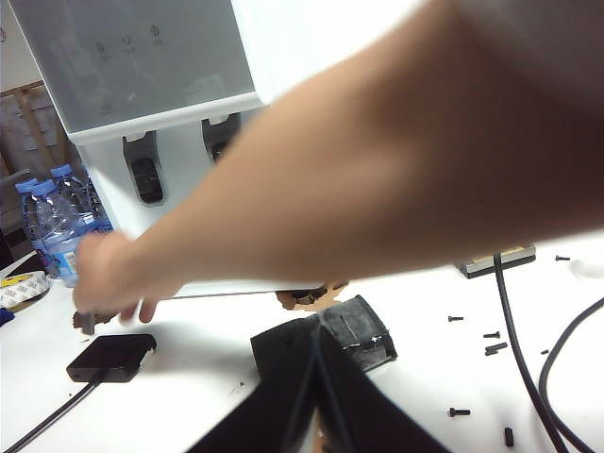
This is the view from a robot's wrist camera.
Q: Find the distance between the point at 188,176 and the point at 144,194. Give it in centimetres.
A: about 5.2 centimetres
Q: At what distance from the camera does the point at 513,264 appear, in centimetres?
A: about 43.2 centimetres
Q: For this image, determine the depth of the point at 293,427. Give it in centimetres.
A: about 6.9 centimetres
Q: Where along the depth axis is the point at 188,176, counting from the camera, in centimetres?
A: about 49.2 centimetres
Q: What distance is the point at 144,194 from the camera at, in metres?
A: about 0.470 metres
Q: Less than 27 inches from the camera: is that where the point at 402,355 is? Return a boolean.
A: true
